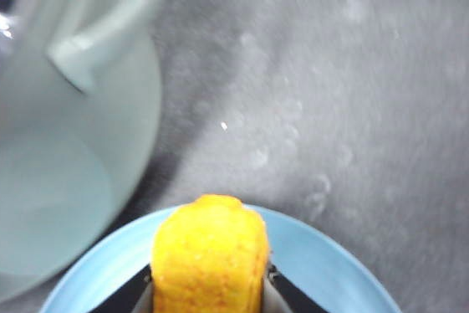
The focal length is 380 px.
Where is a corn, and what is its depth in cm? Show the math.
Location: (210, 254)
Edge pixels: (154, 297), (260, 301)
Size in the image = sqrt((260 - 154)**2 + (301 - 297)**2) = 106 px
Real size ~ 3.1 cm
Depth = focal length * real size / size in the image = 380 * 3.1 / 106 = 11.1 cm
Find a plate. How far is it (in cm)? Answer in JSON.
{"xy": [327, 272], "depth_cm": 19.7}
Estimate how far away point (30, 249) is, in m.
0.180
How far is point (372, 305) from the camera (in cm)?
18.4
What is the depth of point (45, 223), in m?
0.176
